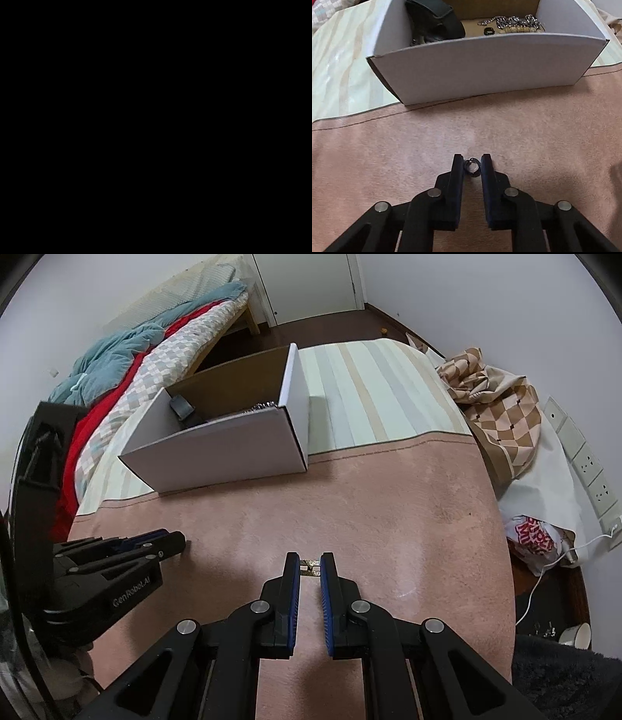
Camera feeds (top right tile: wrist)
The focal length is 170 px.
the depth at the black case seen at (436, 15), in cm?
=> It's roughly 13.5 centimeters from the lens.
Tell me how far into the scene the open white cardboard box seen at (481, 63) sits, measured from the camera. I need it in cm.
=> Around 11.1 centimeters.
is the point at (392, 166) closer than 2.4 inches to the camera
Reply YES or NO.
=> NO
